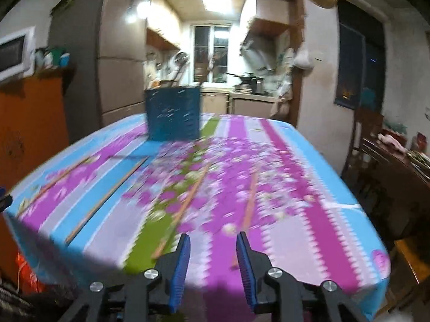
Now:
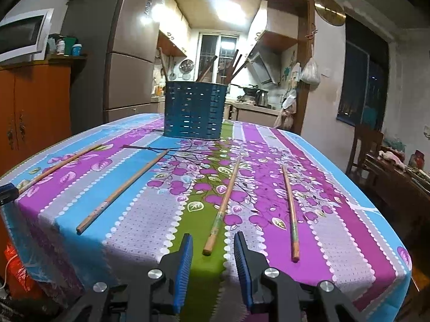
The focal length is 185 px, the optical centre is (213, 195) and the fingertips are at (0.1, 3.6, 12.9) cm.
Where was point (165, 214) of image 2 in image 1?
[130, 226]
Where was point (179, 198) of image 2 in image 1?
[143, 210]
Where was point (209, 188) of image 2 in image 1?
[173, 197]
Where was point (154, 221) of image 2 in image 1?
[120, 234]
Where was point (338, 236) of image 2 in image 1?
[296, 241]
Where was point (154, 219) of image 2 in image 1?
[121, 232]
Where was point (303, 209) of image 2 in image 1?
[263, 212]
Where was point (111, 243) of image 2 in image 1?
[88, 254]
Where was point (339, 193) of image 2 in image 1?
[314, 190]
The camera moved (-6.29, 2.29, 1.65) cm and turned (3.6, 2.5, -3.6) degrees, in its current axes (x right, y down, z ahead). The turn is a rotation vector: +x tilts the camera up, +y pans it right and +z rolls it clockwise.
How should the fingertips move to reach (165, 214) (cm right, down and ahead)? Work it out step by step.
Match in image 1: (130, 226)
Lens distortion: too large to triangulate
Depth ≈ 18.1 cm
Right of the camera ≈ -4.9 cm
Down from the camera ≈ 1.9 cm
From the fingertips = (right, down, depth) − fingertips = (-4.9, 1.9, 18.1) − (0.1, 3.6, 12.9) = (-5.0, -1.7, 5.2) cm
Between the fingers? no
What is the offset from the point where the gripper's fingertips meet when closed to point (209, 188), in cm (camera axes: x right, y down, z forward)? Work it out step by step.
Match in image 1: (173, 197)
Lens distortion: small
Without the rotation = (173, 197) rotated by (-3.6, -2.5, 3.6) degrees = (164, 206)
Parallax in x = 164 − 209 = -45 px
Pixels from centre = 164 − 213 = -49 px
Depth = (focal length × move right − pixels from centre × move ahead) ÷ parallax = (185 × (-6.29) − (-49) × 1.65) ÷ (-45) = (-1163.65 − (-80.85)) ÷ (-45) = -1082.8 ÷ (-45) = 24.1 cm
Right of the camera = (x − centre x) × depth ÷ focal length = (209 − 213) × 24.1 ÷ 185 = -0.5 cm
Down from the camera = (y − centre y) × depth ÷ focal length = (188 − 195) × 24.1 ÷ 185 = -0.9 cm
From the fingertips = (right, down, depth) − fingertips = (-0.5, -0.9, 24.1) − (0.1, 3.6, 12.9) = (-0.6, -4.5, 11.2) cm
Between the fingers? no
